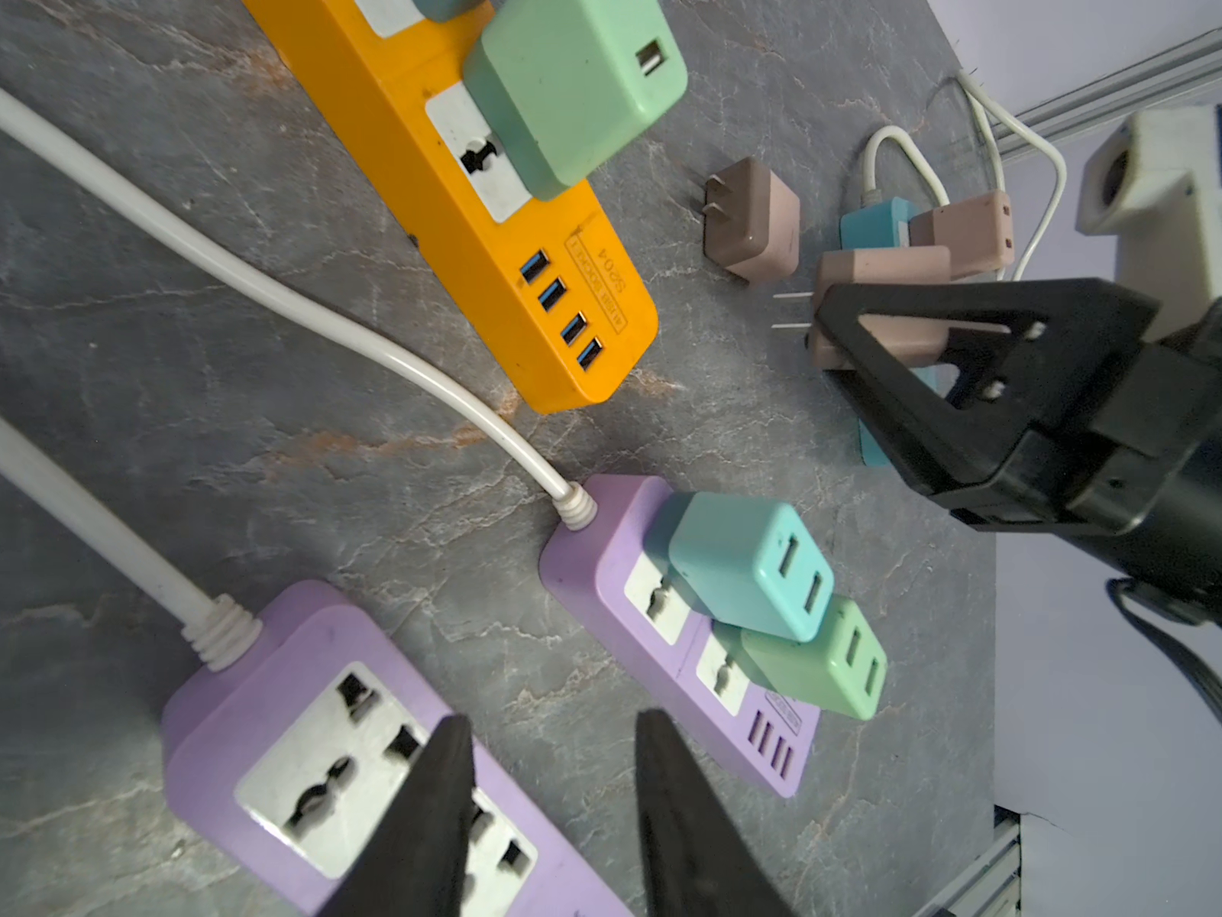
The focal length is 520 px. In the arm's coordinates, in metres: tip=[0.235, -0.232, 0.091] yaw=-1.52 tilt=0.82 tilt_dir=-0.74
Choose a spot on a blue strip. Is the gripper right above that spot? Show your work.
Blue strip: at (870, 226)
Going straight down, the gripper lands at: (425, 676)
Gap right in the image ≈ 0.303 m
Gap up in the image ≈ 0.203 m
Image right, in the arm's axes = (cos(yaw), sin(yaw)) = (cos(-1.52), sin(-1.52)) = (0.051, -0.999)
Image up, in the arm's axes = (-sin(yaw), cos(yaw)) = (0.999, 0.051)
Move = gap right * image right + gap up * image up = 0.303 * (0.051, -0.999) + 0.203 * (0.999, 0.051) = (0.218, -0.292) m
New position = tip + move = (0.235, -0.232) + (0.218, -0.292) = (0.453, -0.524) m
Distance to move = sqrt(0.218^2 + (-0.292)^2) = 0.364 m
Lined up (within 0.02 m)? 0.364 >= 0.02, so no
